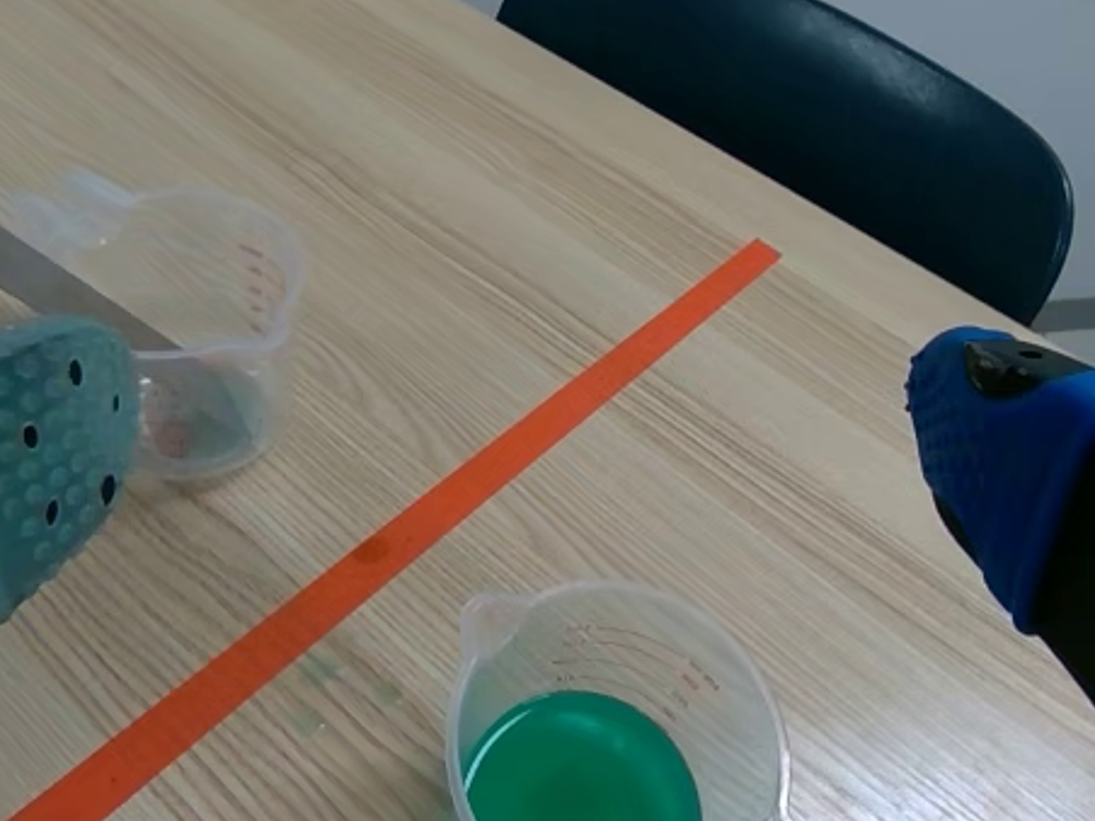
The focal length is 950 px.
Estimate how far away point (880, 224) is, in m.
0.633
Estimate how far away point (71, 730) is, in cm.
31.0
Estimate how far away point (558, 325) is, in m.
0.489
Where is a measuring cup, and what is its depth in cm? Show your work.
Pixel: (199, 262)
Endpoints: (139, 195), (265, 449)
Size in pixels = √((265 - 139)² + (449 - 195)²) = 284 px
Actual size ≈ 11.1 cm
Depth = focal length · actual size / size in pixels = 950 · 11.1 / 284 = 37.1 cm
